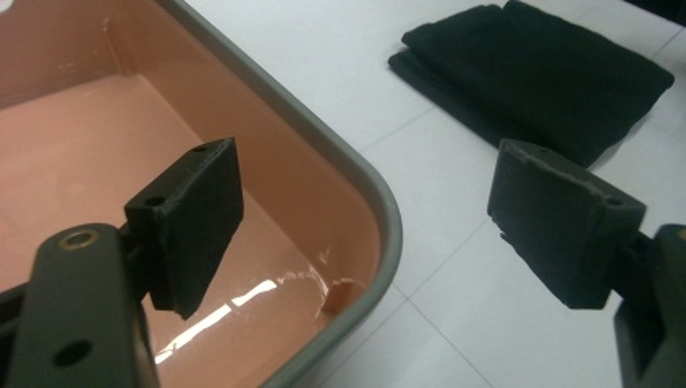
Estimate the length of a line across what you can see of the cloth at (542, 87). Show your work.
True span ≈ 18.7 cm
Opposite edges: (420, 26), (627, 130)
Span in the image = √((627 − 420)² + (130 − 26)²) = 232 px
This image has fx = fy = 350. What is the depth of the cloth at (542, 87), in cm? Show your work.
Depth = focal length × true span / span in the image = 350 × 18.7 / 232 = 28.2 cm
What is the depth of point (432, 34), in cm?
30.7
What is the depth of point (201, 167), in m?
0.09
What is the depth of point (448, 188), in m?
0.24
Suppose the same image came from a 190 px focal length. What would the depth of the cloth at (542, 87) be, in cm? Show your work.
Depth = focal length × true span / span in the image = 190 × 18.7 / 232 = 15.3 cm
